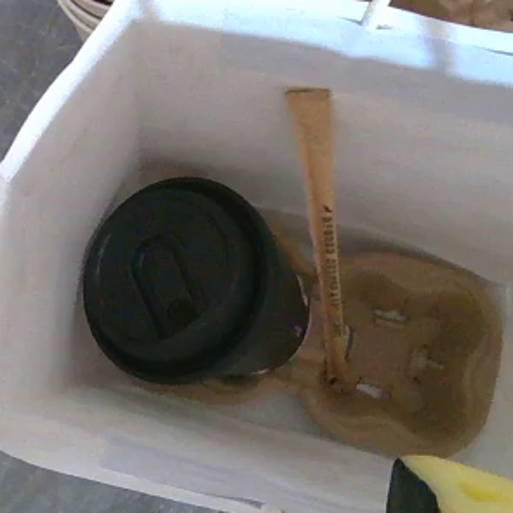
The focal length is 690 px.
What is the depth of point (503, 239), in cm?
30.1
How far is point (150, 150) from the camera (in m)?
0.307
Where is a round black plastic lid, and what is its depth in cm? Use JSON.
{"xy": [174, 273], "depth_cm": 28.1}
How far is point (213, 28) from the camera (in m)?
0.176
